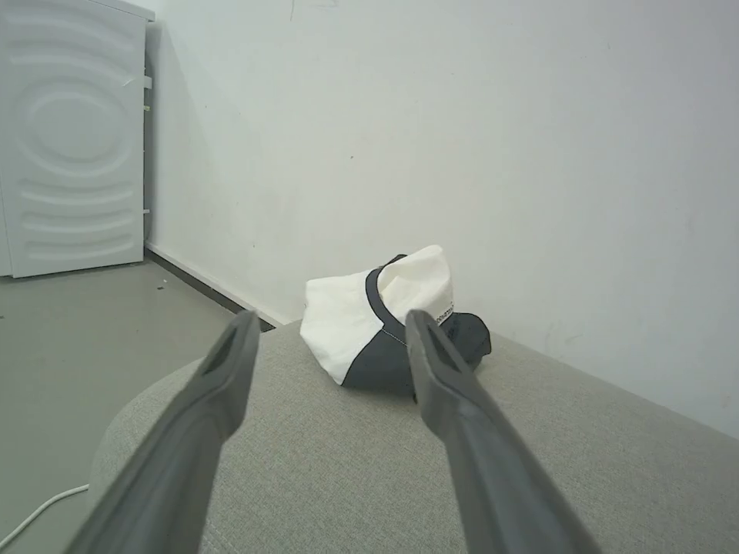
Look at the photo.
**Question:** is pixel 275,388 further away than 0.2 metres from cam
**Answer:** yes

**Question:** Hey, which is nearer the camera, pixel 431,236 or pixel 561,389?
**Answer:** pixel 561,389

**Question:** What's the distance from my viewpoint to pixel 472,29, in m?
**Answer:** 0.682 metres

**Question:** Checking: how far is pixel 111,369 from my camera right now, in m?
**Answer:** 0.900 metres

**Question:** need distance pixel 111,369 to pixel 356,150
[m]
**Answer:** 0.803 metres

